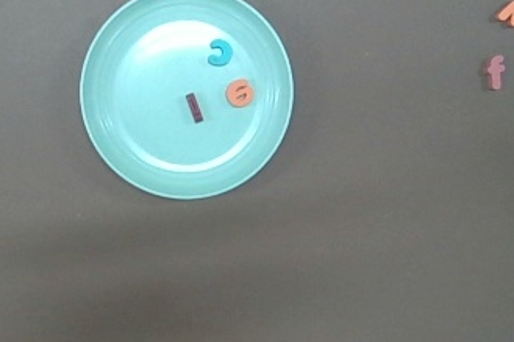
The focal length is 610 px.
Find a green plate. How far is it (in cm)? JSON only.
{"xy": [164, 127], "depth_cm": 58.4}
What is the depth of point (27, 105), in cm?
58.3
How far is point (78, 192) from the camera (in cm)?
59.6
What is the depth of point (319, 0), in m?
0.581
